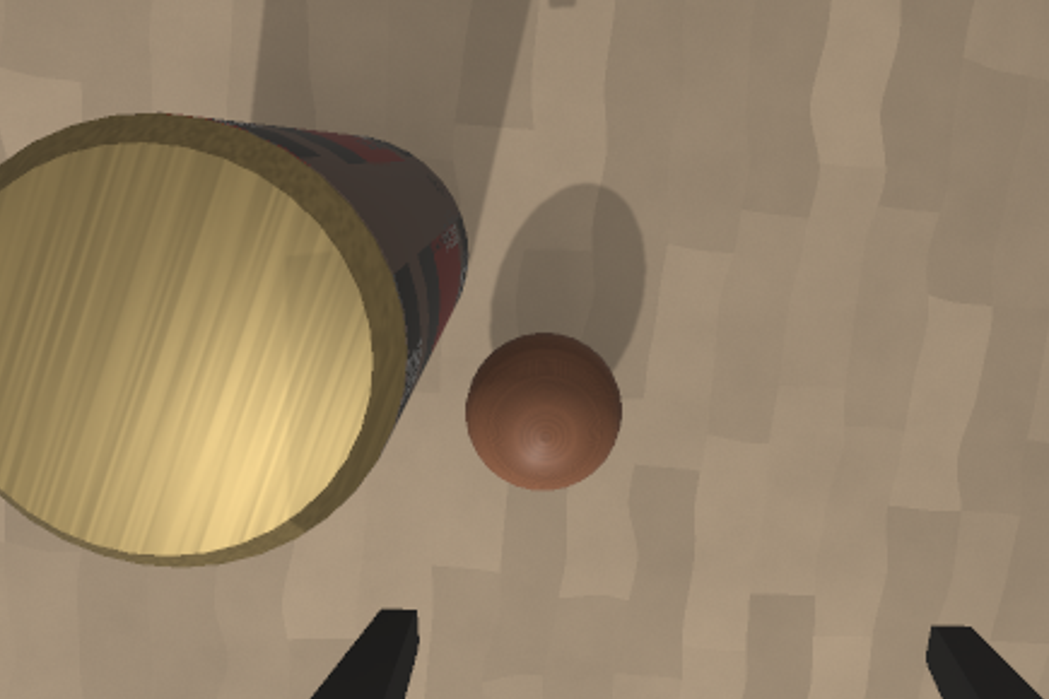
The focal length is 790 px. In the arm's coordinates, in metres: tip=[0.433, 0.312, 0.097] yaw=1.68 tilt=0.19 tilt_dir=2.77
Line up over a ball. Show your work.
Ball: pixel (543, 410)
Going straight down, the gripper lands at: (613, 434)
Gap right in the picture ≈ -0.022 m
Gap up in the picture ≈ 0.022 m
Picture right, in the arm's axes = (cos(yaw), sin(yaw)) = (cos(1.68), sin(1.68)) = (-0.109, 0.994)
Picture up, in the arm's axes = (-sin(yaw), cos(yaw)) = (-0.994, -0.109)
Move = gap right · picture right + gap up · picture up = -0.022 · (-0.109, 0.994) + 0.022 · (-0.994, -0.109) = (-0.019, -0.024) m
Target = tip + move = (0.433, 0.312) + (-0.019, -0.024) = (0.414, 0.288) m
Distance to move = √((-0.019)² + (-0.024)²) = 0.031 m
Already lined up (within 0.02 m)? 0.031 ≥ 0.02, so no
